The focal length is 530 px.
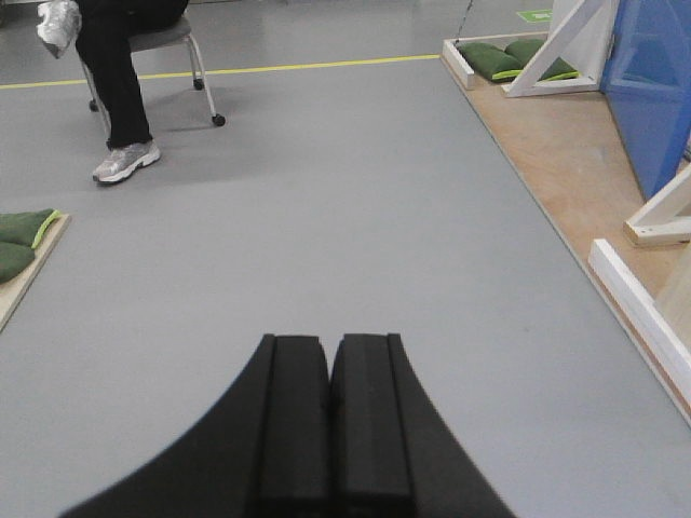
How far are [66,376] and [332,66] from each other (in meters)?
2.204

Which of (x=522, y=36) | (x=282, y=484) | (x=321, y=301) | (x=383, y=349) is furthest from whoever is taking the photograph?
(x=522, y=36)

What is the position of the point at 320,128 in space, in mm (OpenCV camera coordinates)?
(-54, -462, 2321)

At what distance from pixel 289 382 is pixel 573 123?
2.320 m

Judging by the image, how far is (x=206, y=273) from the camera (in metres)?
1.563

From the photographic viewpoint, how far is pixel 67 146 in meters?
2.330

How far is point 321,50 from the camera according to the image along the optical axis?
3.239 metres

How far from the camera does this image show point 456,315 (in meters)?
1.364

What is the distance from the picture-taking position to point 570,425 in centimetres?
109.4

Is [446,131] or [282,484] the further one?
[446,131]

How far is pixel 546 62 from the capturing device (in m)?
2.341

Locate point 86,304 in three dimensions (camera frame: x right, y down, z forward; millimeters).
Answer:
(-676, 192, 1485)

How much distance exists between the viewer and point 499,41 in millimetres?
2914

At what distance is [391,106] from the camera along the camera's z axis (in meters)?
2.473

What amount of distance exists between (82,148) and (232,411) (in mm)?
2460

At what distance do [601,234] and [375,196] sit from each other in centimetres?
70.8

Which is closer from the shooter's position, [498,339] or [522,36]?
[498,339]

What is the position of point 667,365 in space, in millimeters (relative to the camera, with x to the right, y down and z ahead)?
(711, 276, 1145)

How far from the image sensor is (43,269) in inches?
64.12

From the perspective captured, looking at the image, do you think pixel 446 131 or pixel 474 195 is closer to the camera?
pixel 474 195

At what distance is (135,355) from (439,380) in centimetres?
73.3

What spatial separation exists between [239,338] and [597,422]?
82.2cm

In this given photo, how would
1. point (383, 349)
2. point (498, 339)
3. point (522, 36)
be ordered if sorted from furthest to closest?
1. point (522, 36)
2. point (498, 339)
3. point (383, 349)
